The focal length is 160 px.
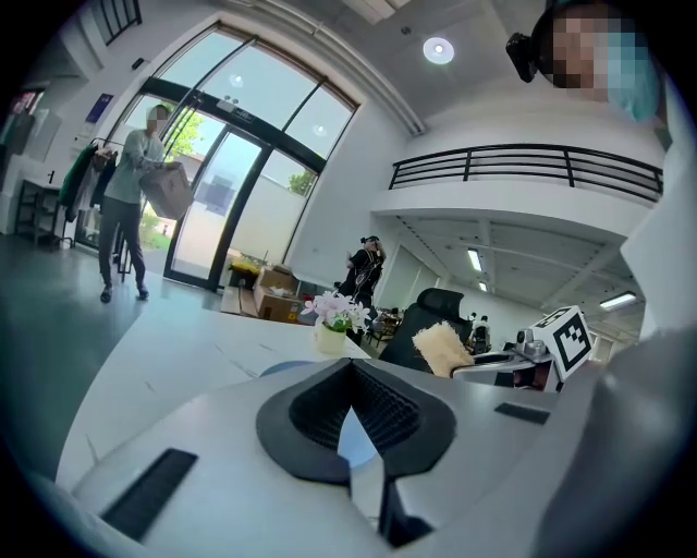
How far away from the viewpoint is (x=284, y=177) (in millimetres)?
2359

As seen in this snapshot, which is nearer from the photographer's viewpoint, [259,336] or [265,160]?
[259,336]

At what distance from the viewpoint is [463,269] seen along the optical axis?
15.391 feet

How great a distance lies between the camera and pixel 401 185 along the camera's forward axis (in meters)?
3.035

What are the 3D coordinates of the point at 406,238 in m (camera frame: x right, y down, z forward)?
(1.444, -0.997, 3.927)

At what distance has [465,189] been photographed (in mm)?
1832

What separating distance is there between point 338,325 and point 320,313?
0.068 meters

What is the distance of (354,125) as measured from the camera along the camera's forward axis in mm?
2486

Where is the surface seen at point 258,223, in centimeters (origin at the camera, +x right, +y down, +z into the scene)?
(-141.0, -84.4, 231.5)

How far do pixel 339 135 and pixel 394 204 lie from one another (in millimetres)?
1770

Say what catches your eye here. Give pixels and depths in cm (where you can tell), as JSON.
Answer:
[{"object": "white table", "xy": [163, 349]}, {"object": "blue plate", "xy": [358, 441]}, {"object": "sponge", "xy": [442, 349]}, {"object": "flower pot", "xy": [331, 336], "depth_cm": 51.0}]

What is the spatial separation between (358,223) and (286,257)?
1.449m

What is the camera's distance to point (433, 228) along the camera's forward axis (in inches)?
128.69

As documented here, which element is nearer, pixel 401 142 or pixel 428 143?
pixel 428 143

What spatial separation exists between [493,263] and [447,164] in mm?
2509

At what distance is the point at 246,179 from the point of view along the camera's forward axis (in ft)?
6.587

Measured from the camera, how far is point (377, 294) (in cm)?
386.7

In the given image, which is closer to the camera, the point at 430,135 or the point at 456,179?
the point at 456,179
